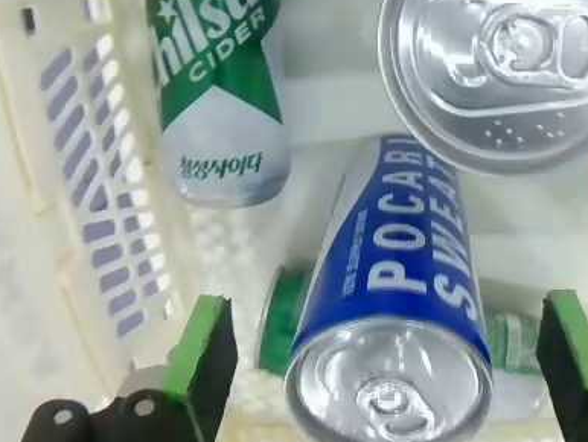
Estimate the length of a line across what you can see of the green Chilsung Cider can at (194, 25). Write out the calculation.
Physical size ≈ 4.6 cm
Endpoints: (148, 28), (275, 22)
Apparent size = √((275 - 148)² + (28 - 22)²) = 127 px
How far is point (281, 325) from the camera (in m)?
0.252
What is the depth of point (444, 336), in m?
0.111
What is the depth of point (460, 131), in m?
0.103
